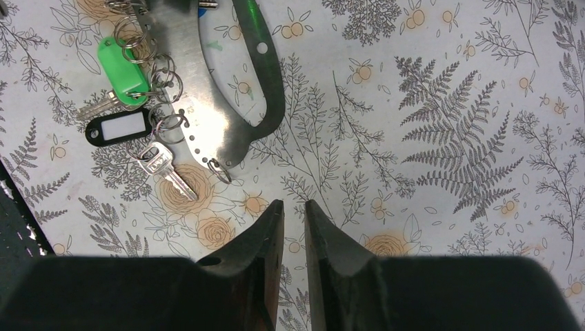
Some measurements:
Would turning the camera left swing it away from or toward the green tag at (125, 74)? Toward
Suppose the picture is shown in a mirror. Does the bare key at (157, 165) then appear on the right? Yes
